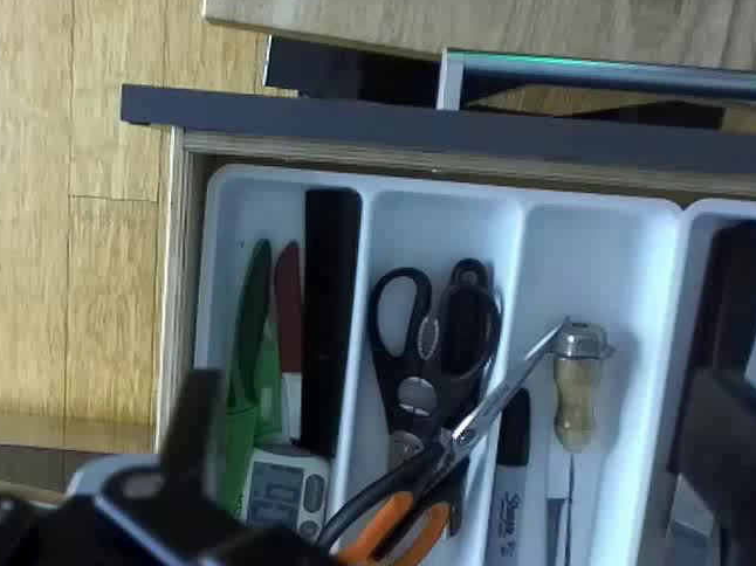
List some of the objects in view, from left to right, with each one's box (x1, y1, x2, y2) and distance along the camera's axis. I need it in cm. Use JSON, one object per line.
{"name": "white digital timer", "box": [240, 446, 330, 540], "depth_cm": 57.4}
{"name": "red knife", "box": [273, 242, 303, 440], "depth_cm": 56.1}

